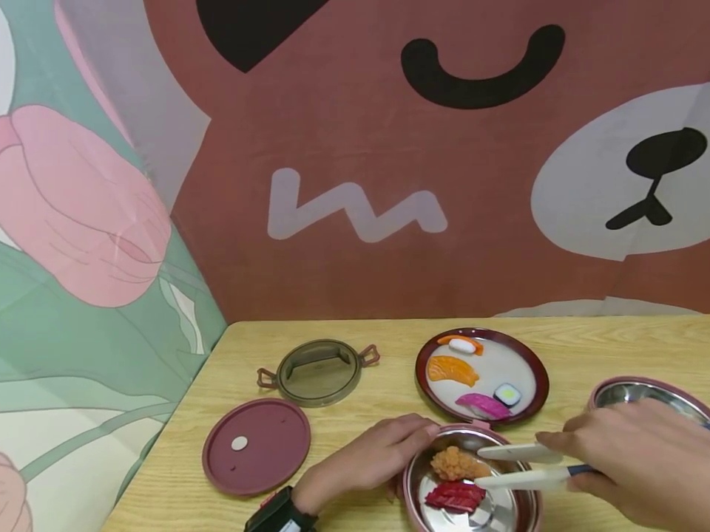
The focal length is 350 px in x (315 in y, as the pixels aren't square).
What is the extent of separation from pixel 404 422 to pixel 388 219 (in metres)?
0.319

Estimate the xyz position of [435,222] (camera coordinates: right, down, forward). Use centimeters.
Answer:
(12.7, -7.5, 54.0)

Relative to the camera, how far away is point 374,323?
0.695 meters

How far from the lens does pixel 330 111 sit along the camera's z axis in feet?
1.522

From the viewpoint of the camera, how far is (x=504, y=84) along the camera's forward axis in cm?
41.0

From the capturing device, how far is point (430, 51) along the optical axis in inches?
15.68

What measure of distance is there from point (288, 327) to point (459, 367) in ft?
1.164

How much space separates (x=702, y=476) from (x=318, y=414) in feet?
1.460

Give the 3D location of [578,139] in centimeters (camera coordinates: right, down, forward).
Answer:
(29.4, -18.5, 44.4)

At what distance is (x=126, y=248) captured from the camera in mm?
490

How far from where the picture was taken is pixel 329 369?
587 millimetres

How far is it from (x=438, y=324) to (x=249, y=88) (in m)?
0.525

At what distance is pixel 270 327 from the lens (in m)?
0.733

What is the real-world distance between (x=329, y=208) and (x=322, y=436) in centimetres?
37.8

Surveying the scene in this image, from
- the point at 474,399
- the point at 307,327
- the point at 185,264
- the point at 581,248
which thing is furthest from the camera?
the point at 307,327

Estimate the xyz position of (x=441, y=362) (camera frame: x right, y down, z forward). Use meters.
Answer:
(0.142, 0.176, 0.561)

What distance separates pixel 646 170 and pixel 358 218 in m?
0.412

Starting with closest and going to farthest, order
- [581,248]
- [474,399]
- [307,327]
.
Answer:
1. [474,399]
2. [581,248]
3. [307,327]

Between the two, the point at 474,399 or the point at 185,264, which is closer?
the point at 474,399

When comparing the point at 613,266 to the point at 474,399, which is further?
the point at 613,266

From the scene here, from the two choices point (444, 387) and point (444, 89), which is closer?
point (444, 89)

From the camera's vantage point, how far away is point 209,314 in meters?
0.691

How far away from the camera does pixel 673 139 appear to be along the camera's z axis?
17.01 inches
